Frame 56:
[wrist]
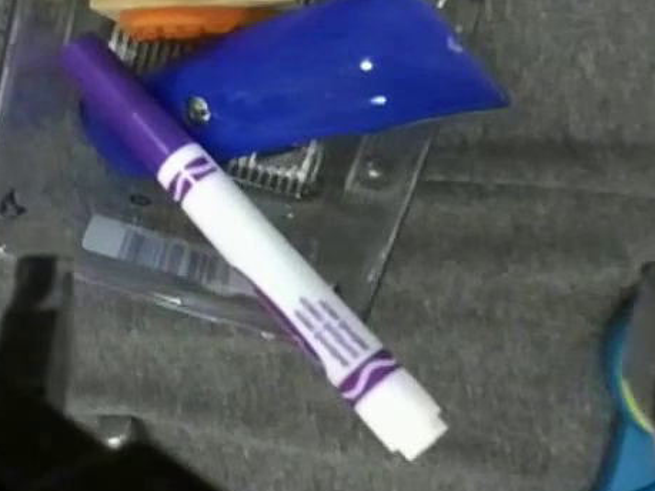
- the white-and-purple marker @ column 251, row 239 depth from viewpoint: 10.2 inches.
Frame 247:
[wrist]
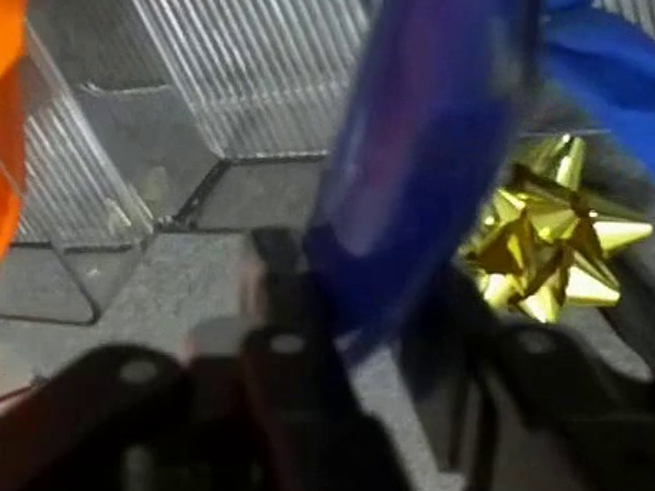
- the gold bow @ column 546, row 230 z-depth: 11.5 inches.
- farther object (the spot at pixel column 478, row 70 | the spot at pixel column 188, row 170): The spot at pixel column 188, row 170.
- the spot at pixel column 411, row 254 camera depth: 5.6 inches.
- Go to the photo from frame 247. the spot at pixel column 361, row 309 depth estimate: 5.9 inches.
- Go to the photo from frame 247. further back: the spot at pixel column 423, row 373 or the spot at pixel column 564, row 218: The spot at pixel column 564, row 218.
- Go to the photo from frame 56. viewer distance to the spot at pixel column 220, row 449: 14.7 inches.
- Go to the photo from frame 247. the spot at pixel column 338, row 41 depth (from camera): 10.0 inches.
